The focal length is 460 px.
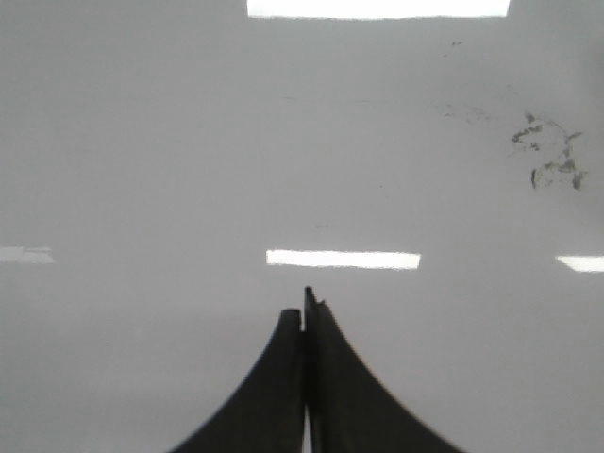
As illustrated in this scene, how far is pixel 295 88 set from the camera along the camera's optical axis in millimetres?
355

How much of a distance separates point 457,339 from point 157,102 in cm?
28.0

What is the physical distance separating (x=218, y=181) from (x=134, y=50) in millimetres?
123

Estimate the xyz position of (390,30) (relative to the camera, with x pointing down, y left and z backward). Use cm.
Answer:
(-14.2, -7.0, -35.9)

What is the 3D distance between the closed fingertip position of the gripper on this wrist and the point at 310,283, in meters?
0.218

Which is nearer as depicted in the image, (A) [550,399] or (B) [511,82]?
(A) [550,399]

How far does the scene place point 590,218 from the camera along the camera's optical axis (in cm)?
33.5

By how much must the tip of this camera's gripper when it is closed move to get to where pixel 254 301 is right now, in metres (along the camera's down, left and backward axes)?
(0.030, 0.035, -0.216)

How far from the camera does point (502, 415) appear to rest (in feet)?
1.042

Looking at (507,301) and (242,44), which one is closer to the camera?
(507,301)

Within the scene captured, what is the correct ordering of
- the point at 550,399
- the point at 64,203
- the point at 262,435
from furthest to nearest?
the point at 64,203, the point at 550,399, the point at 262,435

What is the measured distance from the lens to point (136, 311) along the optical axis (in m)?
0.335

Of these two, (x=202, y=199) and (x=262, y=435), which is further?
(x=202, y=199)

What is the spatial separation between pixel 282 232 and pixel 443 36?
19.3 centimetres

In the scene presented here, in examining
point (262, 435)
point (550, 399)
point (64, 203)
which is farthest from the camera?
point (64, 203)

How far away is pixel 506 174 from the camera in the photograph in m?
0.341

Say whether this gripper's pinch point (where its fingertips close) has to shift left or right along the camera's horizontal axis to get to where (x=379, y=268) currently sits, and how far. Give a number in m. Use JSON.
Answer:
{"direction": "right", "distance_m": 0.055}

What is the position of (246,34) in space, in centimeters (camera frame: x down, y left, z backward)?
(-14.0, 4.0, -36.1)

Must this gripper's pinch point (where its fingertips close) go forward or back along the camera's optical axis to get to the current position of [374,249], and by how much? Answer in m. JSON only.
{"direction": "forward", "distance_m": 0.219}

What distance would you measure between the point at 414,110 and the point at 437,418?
0.219 m

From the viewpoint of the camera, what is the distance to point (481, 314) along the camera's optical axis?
0.327 m

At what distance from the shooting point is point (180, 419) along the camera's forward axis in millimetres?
323

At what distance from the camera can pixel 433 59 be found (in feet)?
1.163

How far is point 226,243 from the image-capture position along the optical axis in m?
0.339

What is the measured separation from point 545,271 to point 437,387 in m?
0.111

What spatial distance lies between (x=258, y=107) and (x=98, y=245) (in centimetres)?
15.6

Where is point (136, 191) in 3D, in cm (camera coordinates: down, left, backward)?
(-1.8, 12.1, -34.7)
